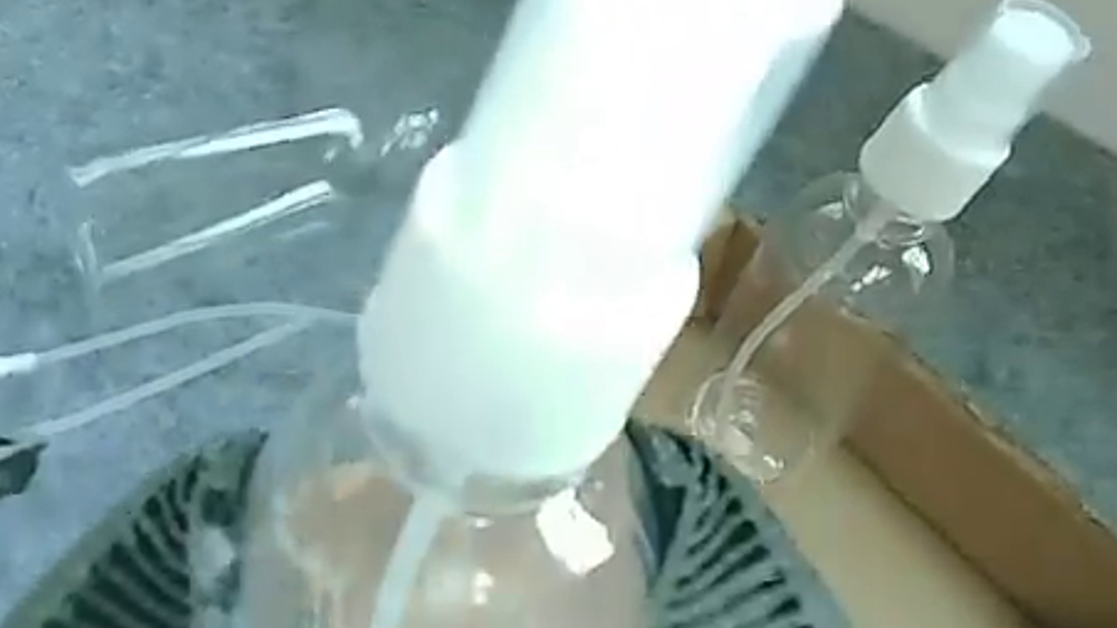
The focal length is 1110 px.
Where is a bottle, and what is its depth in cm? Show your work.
Pixel: (851, 263)
Edge pixels: (816, 180), (951, 277)
Span in the image = √((951 − 816)² + (277 − 180)²) = 166 px
Real span ≈ 3.5 cm
Distance = focal length × real span / span in the image = 1110 × 3.5 / 166 = 23.4 cm
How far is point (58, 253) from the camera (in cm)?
31.9
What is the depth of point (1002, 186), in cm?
38.3
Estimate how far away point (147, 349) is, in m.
0.304
